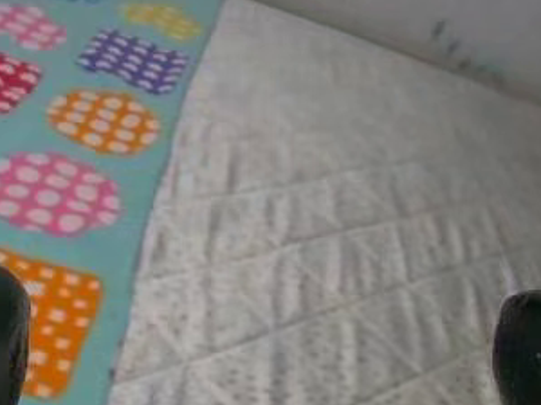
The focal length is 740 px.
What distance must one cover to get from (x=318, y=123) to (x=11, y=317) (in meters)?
0.93

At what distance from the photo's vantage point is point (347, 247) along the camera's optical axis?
30.92 inches

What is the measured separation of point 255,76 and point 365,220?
0.32 m

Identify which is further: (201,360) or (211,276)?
(211,276)

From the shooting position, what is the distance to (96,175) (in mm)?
728

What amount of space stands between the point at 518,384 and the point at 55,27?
0.94m

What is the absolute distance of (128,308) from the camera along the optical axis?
1.939 ft

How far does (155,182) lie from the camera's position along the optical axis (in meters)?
0.76

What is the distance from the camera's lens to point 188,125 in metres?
0.88

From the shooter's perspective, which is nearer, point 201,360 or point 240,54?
point 201,360

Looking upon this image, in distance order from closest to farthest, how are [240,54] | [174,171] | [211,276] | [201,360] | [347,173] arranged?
[201,360] → [211,276] → [174,171] → [347,173] → [240,54]

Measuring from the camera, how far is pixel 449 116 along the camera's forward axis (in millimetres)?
1199

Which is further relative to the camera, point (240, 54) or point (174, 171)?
point (240, 54)

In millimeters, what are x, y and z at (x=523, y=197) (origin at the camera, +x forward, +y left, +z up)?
(1040, -347, 4)

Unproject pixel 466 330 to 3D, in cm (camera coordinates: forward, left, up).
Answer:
(73.5, -19.3, -12.9)

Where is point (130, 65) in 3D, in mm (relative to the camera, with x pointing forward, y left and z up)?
(943, 180, 173)

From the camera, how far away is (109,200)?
700 mm

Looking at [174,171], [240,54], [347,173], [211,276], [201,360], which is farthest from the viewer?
[240,54]

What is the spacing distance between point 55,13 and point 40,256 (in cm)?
48.6

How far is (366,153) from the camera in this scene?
982mm

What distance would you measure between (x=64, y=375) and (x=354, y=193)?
46.7cm

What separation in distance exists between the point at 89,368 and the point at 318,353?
206 millimetres

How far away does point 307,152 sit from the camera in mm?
930
